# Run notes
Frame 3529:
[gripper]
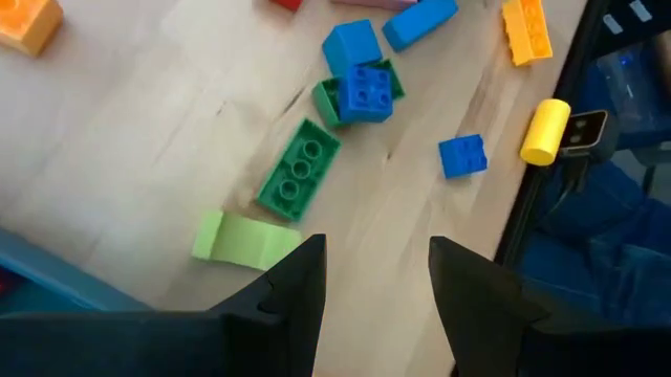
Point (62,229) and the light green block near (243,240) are 3.9 in apart.
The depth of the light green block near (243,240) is 8.5 in.
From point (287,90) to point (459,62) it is 6.8 in.
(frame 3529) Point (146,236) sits 8.1 in from the camera.
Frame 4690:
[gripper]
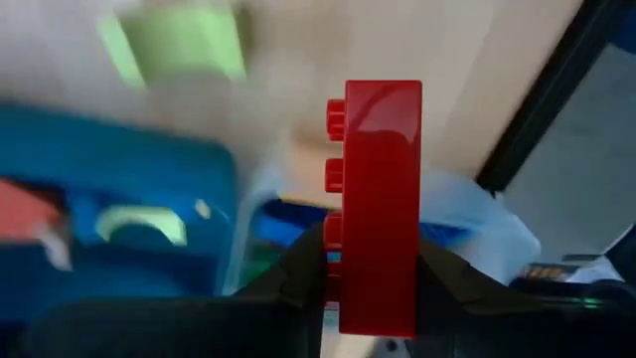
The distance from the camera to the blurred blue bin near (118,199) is 7.7 in.
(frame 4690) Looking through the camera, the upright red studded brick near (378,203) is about 3.0 in away.
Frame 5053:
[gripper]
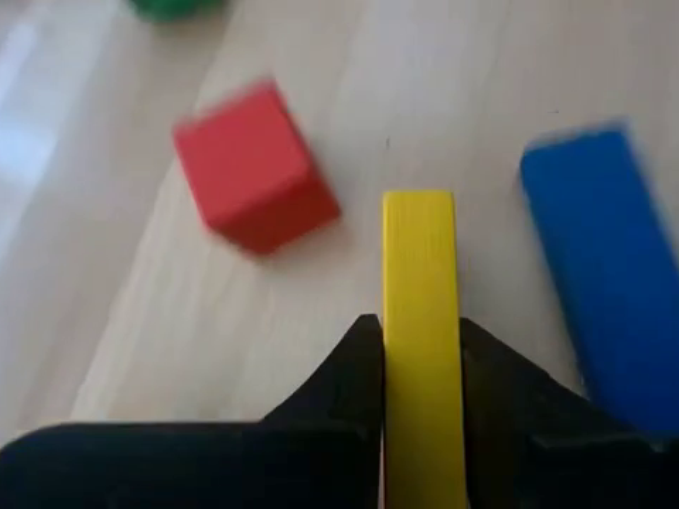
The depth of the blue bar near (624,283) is 3.8 in.
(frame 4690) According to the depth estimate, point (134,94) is 7.4 in from the camera.
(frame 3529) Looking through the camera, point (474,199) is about 12.3 in away.
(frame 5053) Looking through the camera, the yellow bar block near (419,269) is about 3.4 in away.
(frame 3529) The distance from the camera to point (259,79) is 9.5 in.
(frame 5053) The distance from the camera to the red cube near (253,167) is 4.3 in.
